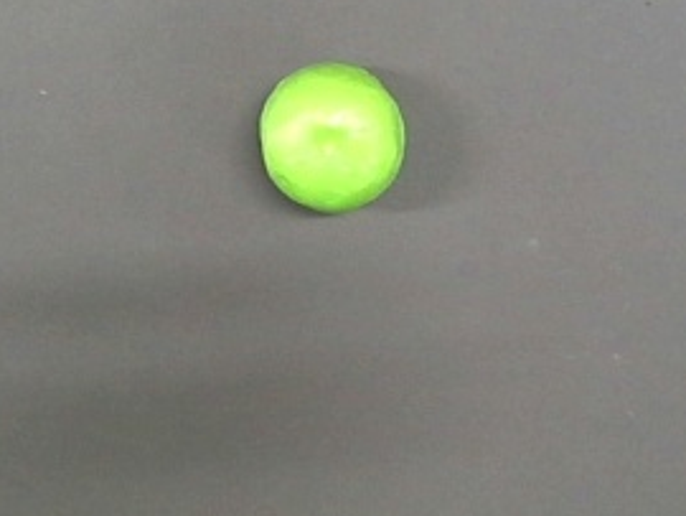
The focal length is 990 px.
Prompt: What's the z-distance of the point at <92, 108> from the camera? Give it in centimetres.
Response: 56.2 cm

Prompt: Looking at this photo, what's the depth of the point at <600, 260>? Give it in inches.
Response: 22.5 in

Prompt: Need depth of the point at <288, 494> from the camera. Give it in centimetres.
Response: 62.3 cm

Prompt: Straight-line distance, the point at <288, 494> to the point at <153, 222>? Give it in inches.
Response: 7.5 in

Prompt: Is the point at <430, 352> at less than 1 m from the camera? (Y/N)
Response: Y

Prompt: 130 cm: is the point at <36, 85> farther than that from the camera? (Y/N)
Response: N

